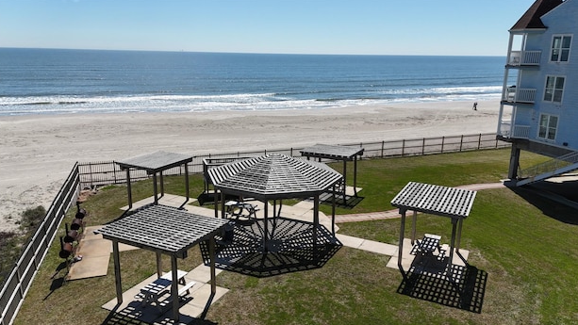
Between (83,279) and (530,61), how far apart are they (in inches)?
975

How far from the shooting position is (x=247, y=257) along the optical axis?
15.7 m

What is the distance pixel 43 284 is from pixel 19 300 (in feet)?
3.98

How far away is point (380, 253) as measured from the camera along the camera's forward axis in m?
16.1

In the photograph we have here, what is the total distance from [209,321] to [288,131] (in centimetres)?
3818

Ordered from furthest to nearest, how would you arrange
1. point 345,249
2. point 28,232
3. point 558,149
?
point 558,149, point 28,232, point 345,249

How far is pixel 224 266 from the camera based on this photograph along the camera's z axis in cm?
1501

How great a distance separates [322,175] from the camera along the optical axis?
55.1 ft

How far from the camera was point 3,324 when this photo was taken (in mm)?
11157

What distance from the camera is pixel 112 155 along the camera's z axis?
117ft

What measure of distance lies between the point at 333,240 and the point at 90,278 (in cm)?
870

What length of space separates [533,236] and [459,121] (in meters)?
44.5

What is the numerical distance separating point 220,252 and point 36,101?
70.6 m

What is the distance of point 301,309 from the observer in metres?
12.4

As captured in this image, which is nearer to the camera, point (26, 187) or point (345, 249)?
point (345, 249)

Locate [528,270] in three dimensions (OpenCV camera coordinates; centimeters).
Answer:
(810, 367, 1485)

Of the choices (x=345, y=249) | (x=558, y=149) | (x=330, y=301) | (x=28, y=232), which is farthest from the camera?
(x=558, y=149)

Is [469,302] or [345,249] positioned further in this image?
[345,249]

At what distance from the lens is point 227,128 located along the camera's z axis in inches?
1988

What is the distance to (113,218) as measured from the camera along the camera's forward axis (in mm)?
19695

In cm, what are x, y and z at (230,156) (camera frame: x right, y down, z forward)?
(-453, -44, 3399)

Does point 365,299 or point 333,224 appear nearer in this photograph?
point 365,299

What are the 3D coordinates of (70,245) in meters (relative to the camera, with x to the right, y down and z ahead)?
(-7.36, 2.79, 14.73)
